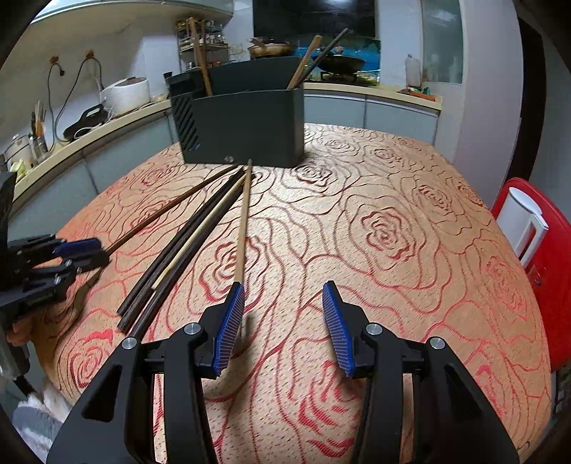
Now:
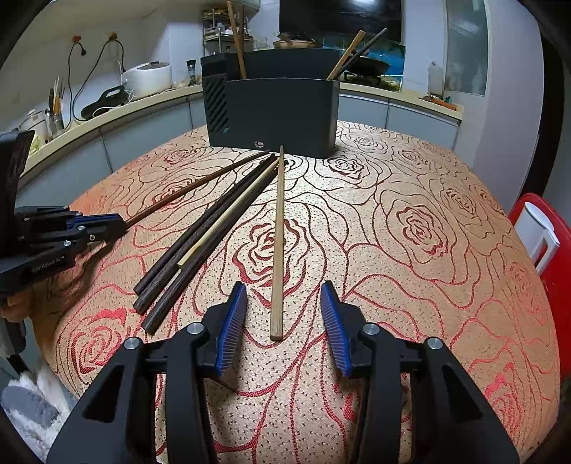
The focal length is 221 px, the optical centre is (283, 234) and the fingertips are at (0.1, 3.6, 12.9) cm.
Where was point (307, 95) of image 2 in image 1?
[269, 107]
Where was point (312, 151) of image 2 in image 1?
[281, 161]
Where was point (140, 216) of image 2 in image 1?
[119, 243]
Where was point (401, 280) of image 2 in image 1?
[360, 289]
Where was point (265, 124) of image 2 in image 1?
[233, 138]
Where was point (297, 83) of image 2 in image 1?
[258, 96]
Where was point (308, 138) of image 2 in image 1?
[275, 149]
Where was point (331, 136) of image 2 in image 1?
[298, 145]
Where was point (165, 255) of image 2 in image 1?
[142, 277]
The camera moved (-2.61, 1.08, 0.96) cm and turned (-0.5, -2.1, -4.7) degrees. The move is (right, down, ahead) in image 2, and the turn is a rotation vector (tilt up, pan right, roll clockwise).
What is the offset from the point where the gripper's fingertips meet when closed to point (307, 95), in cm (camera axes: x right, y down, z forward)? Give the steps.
In image 1: (269, 107)
Lens distortion: too large to triangulate
Estimated depth ≈ 24.4 cm
Right of the camera ≈ 3.1 cm
Down from the camera ≈ -18.0 cm
Offset = (right, down, depth) - fingertips = (3.1, -18.0, 24.4) - (0.1, 3.6, 12.9) = (3.0, -21.6, 11.5) cm
Between the fingers? no
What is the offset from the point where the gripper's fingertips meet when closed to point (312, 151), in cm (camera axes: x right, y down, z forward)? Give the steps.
In image 1: (281, 161)
Lens distortion: too large to triangulate
Estimated depth ≈ 29.6 cm
Right of the camera ≈ 4.2 cm
Down from the camera ≈ -11.8 cm
Offset = (right, down, depth) - fingertips = (4.2, -11.8, 29.6) - (0.1, 3.6, 12.9) = (4.1, -15.4, 16.7) cm
Between the fingers? no
